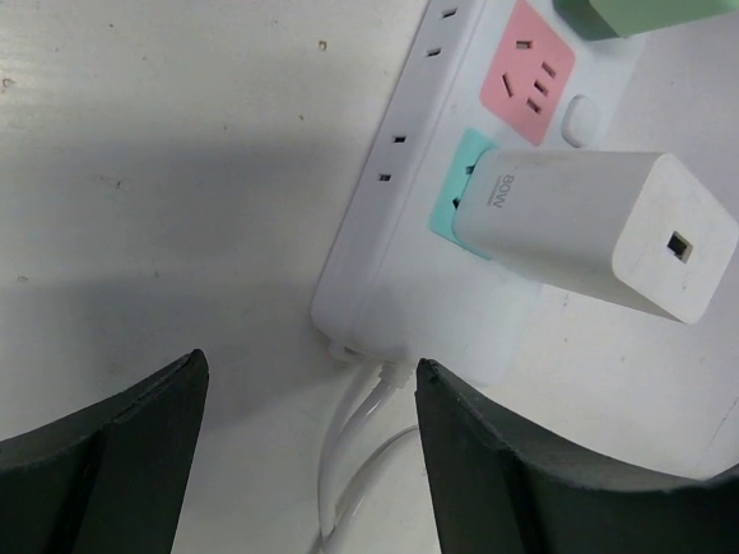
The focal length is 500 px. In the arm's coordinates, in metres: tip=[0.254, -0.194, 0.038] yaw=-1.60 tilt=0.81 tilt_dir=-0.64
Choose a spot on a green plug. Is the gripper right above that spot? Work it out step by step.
Green plug: pixel (599, 19)
Going straight down, the gripper lands at: (271, 342)
Gap right in the picture: about 0.095 m
Gap up in the picture: about 0.106 m
Picture right, in the arm's axes = (cos(yaw), sin(yaw)) = (cos(-1.60), sin(-1.60)) = (-0.029, -1.000)
Picture up, in the arm's axes = (-sin(yaw), cos(yaw)) = (1.000, -0.029)
Move = gap right * picture right + gap up * picture up = 0.095 * (-0.029, -1.000) + 0.106 * (1.000, -0.029) = (0.103, -0.098) m
Goal = tip + move = (0.254, -0.194) + (0.103, -0.098) = (0.357, -0.292) m
Length of the move = sqrt(0.103^2 + (-0.098)^2) = 0.142 m
Lined up (within 0.02 m)? 0.142 >= 0.02, so no
